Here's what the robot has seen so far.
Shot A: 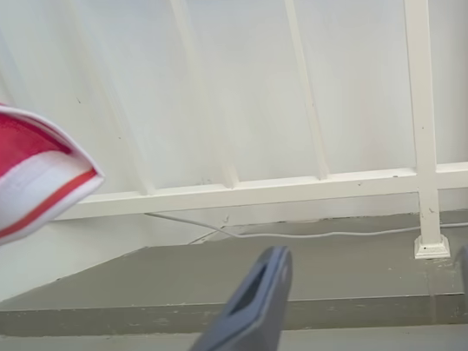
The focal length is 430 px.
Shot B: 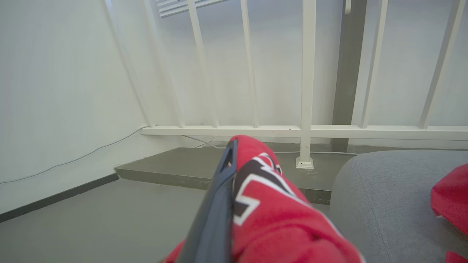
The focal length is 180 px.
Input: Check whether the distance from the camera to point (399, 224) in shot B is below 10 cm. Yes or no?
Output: no
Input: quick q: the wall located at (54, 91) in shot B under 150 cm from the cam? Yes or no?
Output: yes
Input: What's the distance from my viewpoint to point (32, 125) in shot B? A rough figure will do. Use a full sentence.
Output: The photo places point (32, 125) in shot B at a depth of 72 cm.
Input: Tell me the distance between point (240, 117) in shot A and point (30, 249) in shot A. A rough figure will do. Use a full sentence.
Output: The estimated distance from point (30, 249) in shot A to point (240, 117) in shot A is 56 cm.
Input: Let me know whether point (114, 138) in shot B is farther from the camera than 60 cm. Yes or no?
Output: yes
